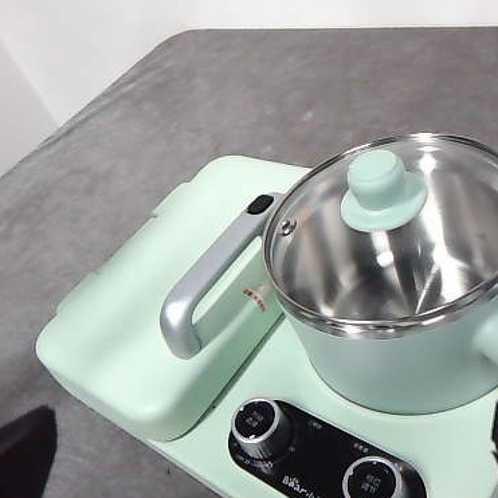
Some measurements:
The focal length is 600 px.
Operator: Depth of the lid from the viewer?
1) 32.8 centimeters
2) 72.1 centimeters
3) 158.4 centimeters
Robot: 1
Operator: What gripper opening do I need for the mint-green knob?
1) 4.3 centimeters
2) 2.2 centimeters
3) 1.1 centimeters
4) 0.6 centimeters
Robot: 1
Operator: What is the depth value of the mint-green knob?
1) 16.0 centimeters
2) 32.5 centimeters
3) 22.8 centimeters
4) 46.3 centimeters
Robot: 2
